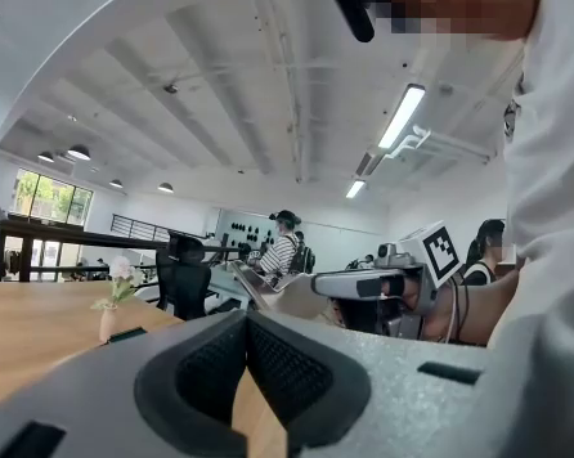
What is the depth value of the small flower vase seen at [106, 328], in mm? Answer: 419 mm.
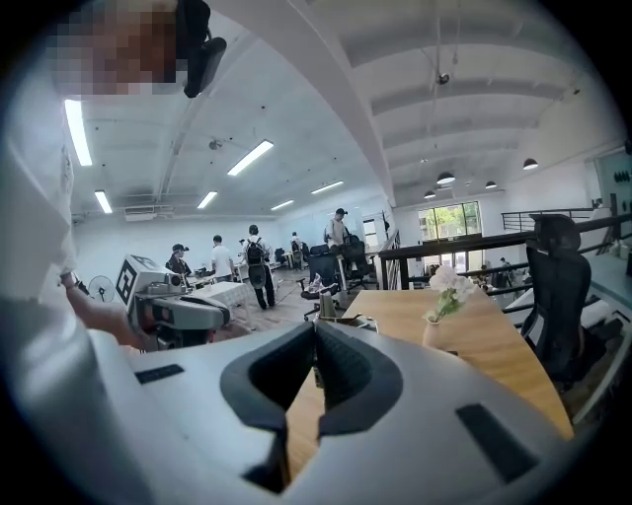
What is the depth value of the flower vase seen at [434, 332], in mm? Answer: 355 mm.
